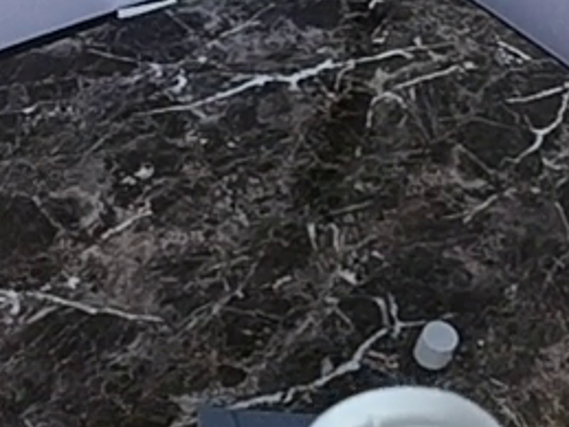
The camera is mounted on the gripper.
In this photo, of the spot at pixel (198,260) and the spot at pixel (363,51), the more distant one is the spot at pixel (363,51).
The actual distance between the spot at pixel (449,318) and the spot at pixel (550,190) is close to 17.9 cm.
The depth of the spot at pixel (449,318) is 50.4 cm.
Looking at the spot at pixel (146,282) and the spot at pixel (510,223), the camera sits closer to the spot at pixel (146,282).
